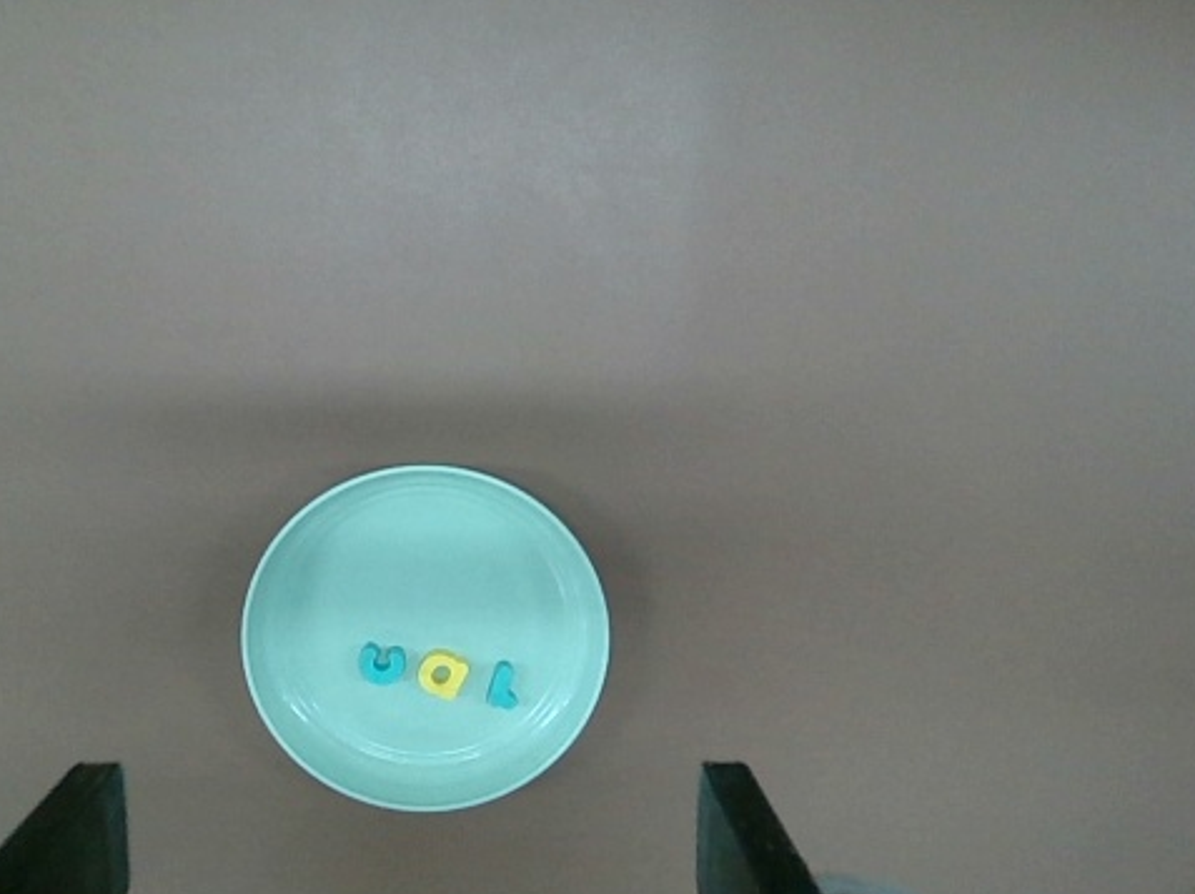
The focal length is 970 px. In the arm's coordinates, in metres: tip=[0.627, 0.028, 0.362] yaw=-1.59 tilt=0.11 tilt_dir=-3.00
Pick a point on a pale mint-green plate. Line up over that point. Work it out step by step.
Pale mint-green plate: pixel (422, 557)
Where the gripper would land: (445, 400)
Offset right in the image ~ -0.015 m
Offset up in the image ~ -0.086 m
Image right, in the arm's axes = (cos(yaw), sin(yaw)) = (cos(-1.59), sin(-1.59)) = (-0.019, -1.000)
Image up, in the arm's axes = (-sin(yaw), cos(yaw)) = (1.000, -0.019)
Move = offset right * image right + offset up * image up = -0.015 * (-0.019, -1.000) + (-0.086) * (1.000, -0.019) = (-0.086, 0.017) m
New position = tip + move = (0.627, 0.028) + (-0.086, 0.017) = (0.541, 0.045) m
Length of the move = sqrt((-0.086)**2 + 0.017**2) = 0.088 m
Lined up before moving (within 0.02 m)? 0.088 >= 0.02, so no
